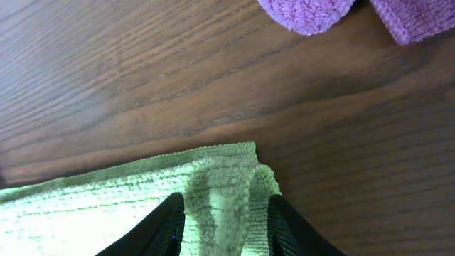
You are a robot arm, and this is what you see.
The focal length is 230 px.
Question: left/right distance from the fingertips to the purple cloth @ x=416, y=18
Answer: 75 mm right.

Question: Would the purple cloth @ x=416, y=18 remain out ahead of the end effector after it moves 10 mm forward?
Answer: Yep.

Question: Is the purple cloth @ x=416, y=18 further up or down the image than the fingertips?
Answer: Up.

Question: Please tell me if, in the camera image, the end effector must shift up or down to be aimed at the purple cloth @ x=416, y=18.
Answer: Up.

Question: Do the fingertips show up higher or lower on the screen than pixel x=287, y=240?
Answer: Higher.

